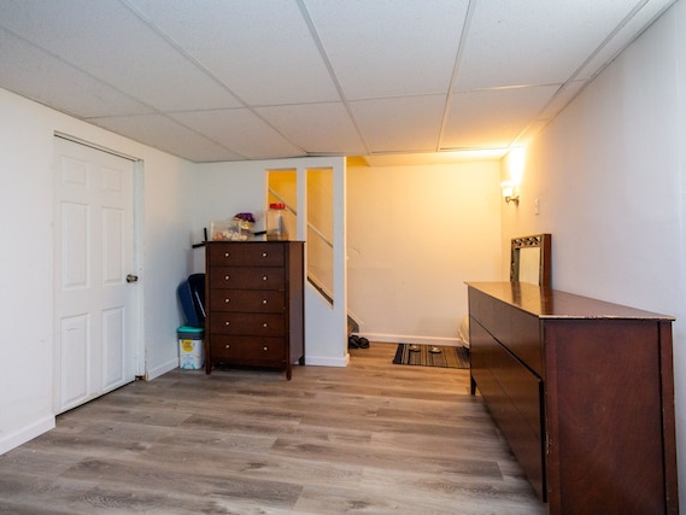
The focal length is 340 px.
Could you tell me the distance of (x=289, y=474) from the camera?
179 cm

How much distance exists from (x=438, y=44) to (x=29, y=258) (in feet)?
8.90

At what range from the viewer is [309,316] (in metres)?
3.58

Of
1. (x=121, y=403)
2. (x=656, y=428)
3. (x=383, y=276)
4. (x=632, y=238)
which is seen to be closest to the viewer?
(x=656, y=428)

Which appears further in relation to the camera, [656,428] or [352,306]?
[352,306]

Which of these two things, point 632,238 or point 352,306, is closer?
point 632,238

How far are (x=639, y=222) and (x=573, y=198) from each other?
2.23 ft

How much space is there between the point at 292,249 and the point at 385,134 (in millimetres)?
1332

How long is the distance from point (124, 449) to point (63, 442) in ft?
1.47

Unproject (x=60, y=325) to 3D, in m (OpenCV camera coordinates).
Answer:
(-2.04, 0.49, 2.45)

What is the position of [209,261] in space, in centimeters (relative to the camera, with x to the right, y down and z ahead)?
(-129, 3, 325)

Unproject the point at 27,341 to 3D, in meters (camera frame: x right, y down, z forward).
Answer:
(-1.99, 0.53, 2.14)

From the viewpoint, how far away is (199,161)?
3681 mm

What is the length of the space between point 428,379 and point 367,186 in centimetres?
247

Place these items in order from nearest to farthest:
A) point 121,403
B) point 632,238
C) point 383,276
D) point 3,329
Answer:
point 632,238 → point 3,329 → point 121,403 → point 383,276

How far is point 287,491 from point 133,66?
7.64 ft

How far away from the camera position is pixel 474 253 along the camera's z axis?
4.10m

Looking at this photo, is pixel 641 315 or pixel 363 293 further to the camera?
pixel 363 293

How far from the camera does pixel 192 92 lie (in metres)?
2.08

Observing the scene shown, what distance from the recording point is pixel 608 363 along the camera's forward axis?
4.23ft

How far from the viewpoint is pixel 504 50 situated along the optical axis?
64.3 inches

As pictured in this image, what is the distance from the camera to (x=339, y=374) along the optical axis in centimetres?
326

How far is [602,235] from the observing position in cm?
183
